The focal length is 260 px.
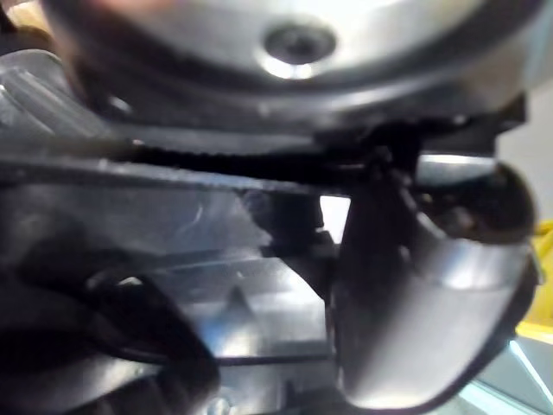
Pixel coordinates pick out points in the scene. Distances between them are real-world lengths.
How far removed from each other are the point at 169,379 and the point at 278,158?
121 mm

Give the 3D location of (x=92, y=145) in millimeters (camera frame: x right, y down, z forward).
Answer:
(-56, -22, 74)

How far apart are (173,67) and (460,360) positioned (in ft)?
0.260

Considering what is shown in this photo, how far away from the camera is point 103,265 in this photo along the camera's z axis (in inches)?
4.70

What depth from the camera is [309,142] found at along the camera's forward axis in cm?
5.4

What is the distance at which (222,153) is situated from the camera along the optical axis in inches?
2.43

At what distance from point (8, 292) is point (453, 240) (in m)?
0.171

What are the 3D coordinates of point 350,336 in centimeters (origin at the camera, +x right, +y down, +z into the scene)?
(1.6, 2.9, 6.5)

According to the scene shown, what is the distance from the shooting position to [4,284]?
113 millimetres

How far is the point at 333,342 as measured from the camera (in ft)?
0.245

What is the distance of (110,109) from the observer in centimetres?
4.9

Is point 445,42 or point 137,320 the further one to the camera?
point 137,320

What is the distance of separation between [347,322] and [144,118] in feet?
0.213

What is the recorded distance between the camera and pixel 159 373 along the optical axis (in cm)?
12.2

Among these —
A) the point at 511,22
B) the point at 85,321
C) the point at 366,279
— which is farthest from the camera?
the point at 85,321

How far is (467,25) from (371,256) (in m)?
0.043

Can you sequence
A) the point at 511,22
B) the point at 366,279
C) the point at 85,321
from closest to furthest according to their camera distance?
the point at 511,22, the point at 366,279, the point at 85,321

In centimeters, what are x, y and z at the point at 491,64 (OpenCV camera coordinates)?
(3.2, -2.5, 4.1)

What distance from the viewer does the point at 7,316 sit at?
0.109 meters

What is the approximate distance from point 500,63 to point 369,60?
2.0cm

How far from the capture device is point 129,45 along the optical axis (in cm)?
4.2

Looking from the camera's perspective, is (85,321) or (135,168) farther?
(85,321)

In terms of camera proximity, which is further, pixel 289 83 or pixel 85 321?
pixel 85 321
